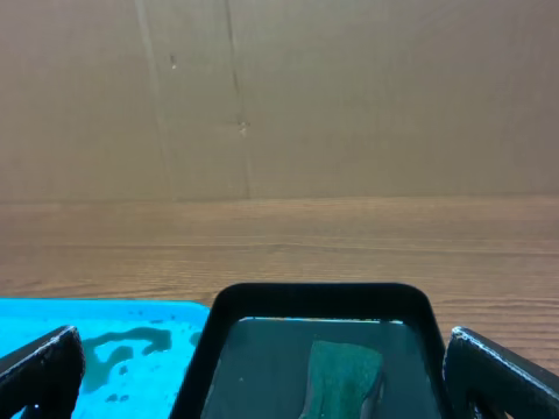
Between the point at (55, 362) and the point at (529, 220), the one that comes first in depth is the point at (55, 362).
The point at (328, 162) is at a depth of 61.9cm.
From the camera's viewpoint, the closer of the point at (408, 244) and the point at (213, 322) is the point at (213, 322).
